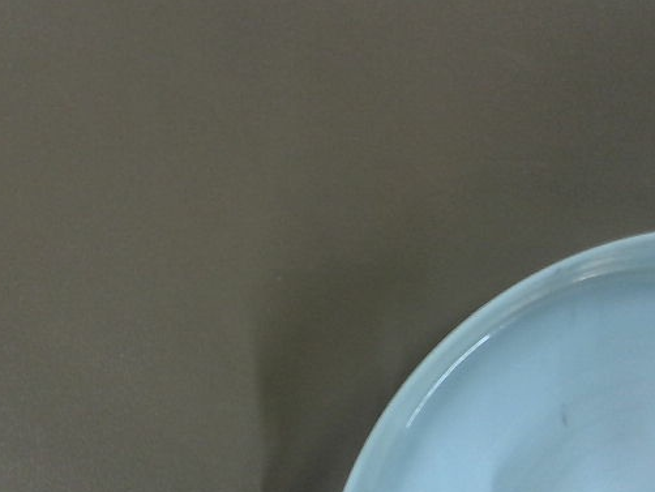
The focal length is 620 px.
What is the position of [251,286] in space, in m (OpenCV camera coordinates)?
(-0.020, 0.011, 0.165)

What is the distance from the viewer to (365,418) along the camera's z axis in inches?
6.64

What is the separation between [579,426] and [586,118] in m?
0.083

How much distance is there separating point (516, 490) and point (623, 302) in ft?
0.188

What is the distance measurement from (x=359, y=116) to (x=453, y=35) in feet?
0.109

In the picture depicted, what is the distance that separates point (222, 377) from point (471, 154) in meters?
0.091

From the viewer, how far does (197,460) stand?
16.6 centimetres

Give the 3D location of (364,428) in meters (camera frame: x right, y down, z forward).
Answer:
(0.010, 0.050, 0.169)

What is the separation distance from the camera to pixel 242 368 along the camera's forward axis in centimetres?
16.6

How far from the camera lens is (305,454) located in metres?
0.168

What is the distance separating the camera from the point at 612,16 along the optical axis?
16.7 centimetres

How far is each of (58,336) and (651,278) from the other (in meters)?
0.157

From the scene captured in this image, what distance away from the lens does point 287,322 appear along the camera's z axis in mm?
166

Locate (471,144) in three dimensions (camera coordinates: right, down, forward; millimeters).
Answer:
(39, -28, 167)

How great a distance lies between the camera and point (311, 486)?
16.8 cm

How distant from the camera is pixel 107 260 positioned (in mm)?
161

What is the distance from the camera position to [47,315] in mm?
161

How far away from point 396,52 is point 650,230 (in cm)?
8.5
